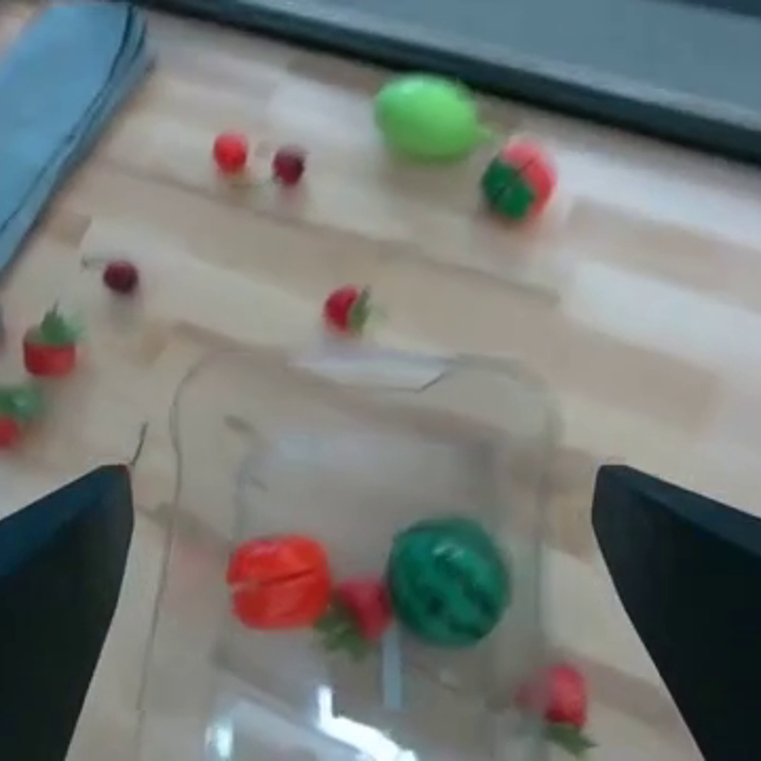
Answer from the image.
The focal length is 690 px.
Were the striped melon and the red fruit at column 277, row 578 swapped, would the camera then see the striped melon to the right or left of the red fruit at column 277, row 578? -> left
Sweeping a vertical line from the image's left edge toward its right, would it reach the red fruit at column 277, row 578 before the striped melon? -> yes
